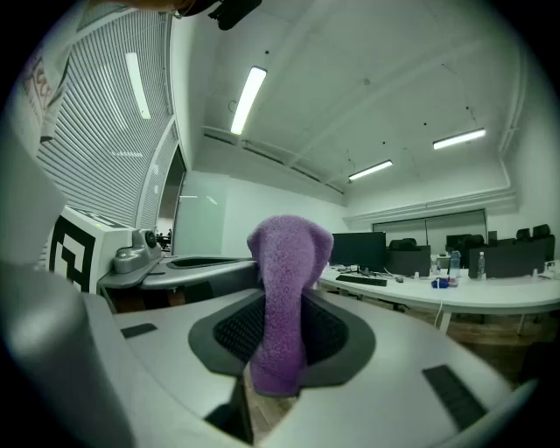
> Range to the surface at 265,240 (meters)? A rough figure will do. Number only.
0.1
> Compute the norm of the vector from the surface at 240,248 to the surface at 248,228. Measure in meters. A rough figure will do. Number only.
0.5
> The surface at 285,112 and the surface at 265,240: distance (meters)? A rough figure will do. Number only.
3.0
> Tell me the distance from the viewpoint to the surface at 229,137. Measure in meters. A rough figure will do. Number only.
2.9
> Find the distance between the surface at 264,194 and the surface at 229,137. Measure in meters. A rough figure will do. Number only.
1.8
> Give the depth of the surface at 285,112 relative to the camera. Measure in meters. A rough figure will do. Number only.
2.2
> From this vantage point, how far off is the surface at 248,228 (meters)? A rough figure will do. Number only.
2.9
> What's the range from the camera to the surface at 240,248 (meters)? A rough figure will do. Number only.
2.8
